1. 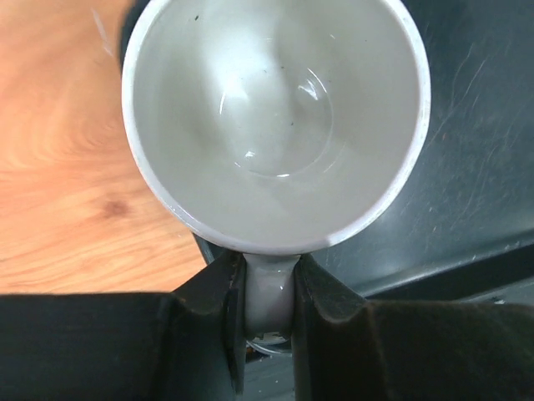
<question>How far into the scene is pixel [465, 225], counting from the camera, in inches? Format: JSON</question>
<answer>{"estimate_in": 9.1}</answer>
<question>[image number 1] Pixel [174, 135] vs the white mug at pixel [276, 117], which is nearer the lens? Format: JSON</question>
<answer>{"estimate": "pixel [174, 135]"}</answer>
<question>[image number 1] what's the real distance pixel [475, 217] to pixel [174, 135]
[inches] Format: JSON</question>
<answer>{"estimate_in": 8.6}</answer>
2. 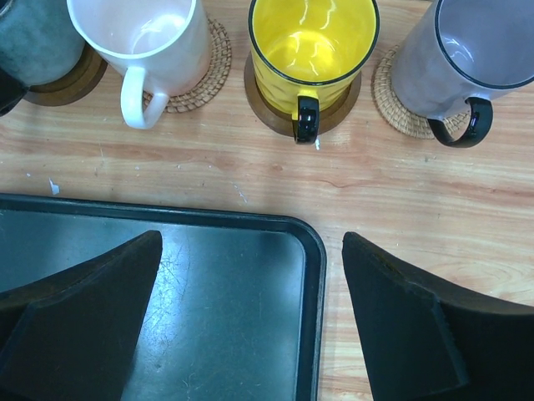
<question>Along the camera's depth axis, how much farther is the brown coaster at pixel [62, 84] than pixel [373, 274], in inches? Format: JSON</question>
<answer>{"estimate_in": 7.5}</answer>
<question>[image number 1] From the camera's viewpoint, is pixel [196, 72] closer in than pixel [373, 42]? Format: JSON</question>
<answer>{"estimate": false}</answer>
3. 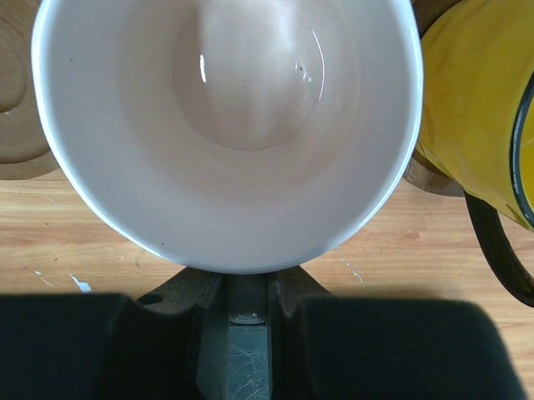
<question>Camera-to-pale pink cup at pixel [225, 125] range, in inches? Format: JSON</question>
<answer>{"estimate_in": 5.6}</answer>
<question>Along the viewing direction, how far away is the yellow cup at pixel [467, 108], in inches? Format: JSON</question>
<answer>{"estimate_in": 3.9}</answer>
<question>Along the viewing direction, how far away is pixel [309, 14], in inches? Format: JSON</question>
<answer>{"estimate_in": 4.9}</answer>
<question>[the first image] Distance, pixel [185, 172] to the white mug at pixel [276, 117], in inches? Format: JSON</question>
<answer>{"estimate_in": 2.4}</answer>
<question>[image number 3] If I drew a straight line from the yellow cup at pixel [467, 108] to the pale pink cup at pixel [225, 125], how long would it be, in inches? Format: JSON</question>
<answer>{"estimate_in": 3.6}</answer>
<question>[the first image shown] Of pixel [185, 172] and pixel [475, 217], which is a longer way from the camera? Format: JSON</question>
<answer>{"estimate": "pixel [475, 217]"}</answer>
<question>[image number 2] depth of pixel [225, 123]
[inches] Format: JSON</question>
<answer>{"estimate_in": 12.2}</answer>
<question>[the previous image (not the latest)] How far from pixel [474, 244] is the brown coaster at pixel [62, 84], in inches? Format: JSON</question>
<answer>{"estimate_in": 16.3}</answer>
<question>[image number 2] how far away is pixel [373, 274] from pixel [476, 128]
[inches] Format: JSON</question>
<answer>{"estimate_in": 7.1}</answer>
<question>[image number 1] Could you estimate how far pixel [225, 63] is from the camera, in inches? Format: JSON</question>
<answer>{"estimate_in": 5.0}</answer>
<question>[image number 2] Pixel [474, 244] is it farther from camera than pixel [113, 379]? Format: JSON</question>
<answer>{"estimate": true}</answer>
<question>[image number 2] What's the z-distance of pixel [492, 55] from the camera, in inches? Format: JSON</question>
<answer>{"estimate_in": 10.6}</answer>
